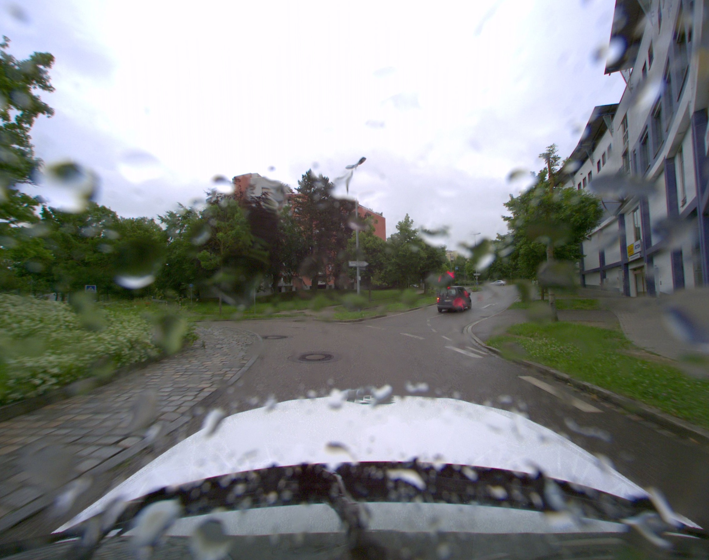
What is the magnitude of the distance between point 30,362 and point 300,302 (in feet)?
108

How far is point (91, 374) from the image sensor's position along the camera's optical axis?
4.67 m

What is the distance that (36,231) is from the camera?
12.3 meters

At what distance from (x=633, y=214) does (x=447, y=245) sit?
27.1 metres

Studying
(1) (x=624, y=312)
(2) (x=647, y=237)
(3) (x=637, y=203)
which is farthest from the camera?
(3) (x=637, y=203)

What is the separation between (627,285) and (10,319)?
3834cm

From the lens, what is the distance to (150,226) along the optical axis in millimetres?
58150

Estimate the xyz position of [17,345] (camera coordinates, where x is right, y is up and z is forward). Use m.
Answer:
(-5.52, -1.06, 4.95)

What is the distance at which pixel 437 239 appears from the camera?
47.8m

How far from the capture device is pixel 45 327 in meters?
5.65

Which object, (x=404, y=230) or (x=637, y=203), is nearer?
(x=637, y=203)

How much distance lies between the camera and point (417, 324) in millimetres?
13184

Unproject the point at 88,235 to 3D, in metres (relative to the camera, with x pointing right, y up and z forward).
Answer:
(-26.40, 4.30, 29.96)

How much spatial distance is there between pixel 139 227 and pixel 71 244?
3384cm

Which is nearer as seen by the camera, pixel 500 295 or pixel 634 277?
pixel 634 277

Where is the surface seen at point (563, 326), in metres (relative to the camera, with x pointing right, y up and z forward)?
(6.63, -1.47, 8.82)

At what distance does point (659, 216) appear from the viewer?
1872 centimetres

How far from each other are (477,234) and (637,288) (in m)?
27.7

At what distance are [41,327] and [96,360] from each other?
1.89 metres

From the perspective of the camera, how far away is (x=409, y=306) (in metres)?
22.7

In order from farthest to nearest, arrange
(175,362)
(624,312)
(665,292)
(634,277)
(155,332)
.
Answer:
(634,277)
(665,292)
(624,312)
(155,332)
(175,362)

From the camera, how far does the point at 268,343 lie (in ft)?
27.5

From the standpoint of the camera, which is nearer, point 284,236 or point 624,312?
point 624,312
